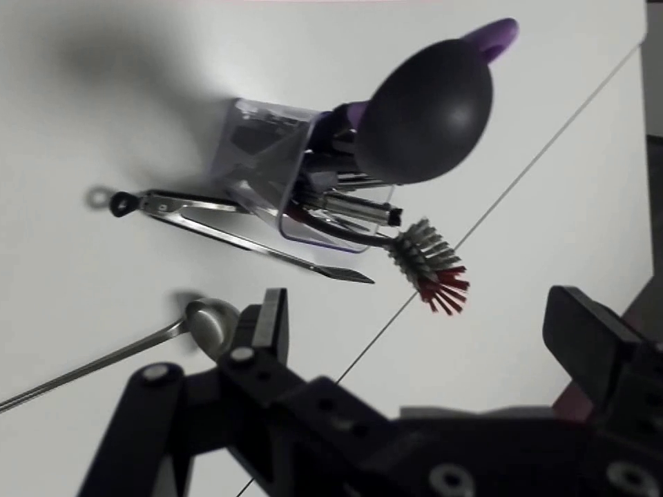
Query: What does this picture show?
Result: A black gripper is over a white surface with a clear container of kitchen utensils, a red-tipped brush, metal tongs and a metal ladle.
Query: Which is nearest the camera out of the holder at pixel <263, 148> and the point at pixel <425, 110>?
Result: The point at pixel <425, 110>.
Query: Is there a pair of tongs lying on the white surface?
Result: Yes, a pair of metal tongs is lying beside the clear container.
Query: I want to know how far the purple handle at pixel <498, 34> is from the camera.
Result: 0.264 metres.
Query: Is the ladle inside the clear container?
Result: No, the ladle is lying on the white surface outside the container.
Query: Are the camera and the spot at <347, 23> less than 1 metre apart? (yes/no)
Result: Yes.
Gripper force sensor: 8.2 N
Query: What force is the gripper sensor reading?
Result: 8.2 N
